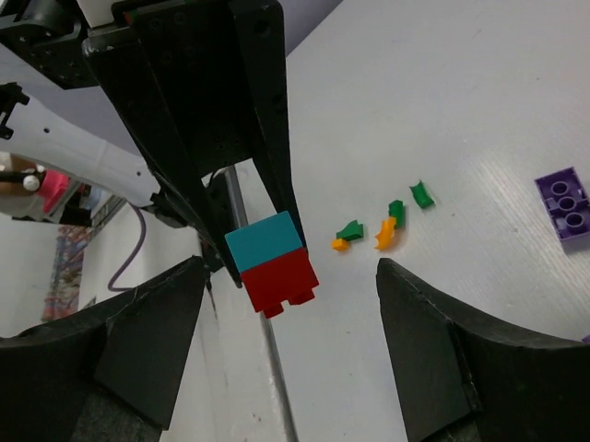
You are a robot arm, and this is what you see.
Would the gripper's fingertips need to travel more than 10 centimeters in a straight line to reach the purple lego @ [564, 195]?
yes
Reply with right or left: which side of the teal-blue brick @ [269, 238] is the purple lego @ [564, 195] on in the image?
right
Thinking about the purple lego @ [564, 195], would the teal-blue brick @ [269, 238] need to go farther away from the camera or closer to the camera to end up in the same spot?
farther
